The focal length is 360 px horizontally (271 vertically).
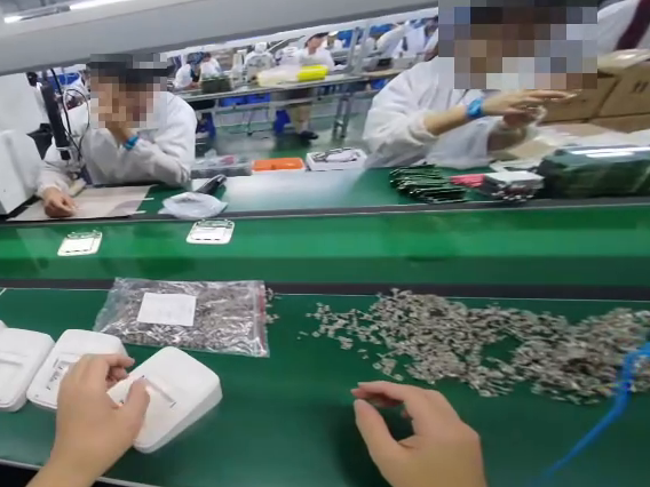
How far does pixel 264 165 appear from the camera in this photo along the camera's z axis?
3.16m

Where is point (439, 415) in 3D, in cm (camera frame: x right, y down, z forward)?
(8.4, 18.0, 35.0)

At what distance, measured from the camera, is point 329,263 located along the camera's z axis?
5.113ft

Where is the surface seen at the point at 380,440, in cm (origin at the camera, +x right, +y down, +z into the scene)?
(4.6, 21.9, 34.7)

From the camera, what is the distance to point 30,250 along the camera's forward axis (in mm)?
878

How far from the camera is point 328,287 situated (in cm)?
164.8

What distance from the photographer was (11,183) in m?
0.81

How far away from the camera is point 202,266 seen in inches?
50.99

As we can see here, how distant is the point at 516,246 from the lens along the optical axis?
182.2cm

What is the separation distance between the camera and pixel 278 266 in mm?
1462

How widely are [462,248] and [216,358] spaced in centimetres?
143.2

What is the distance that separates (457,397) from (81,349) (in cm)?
43.3

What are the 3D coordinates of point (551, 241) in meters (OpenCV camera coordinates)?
(0.731, 0.005, 1.864)

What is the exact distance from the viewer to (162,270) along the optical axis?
4.176ft
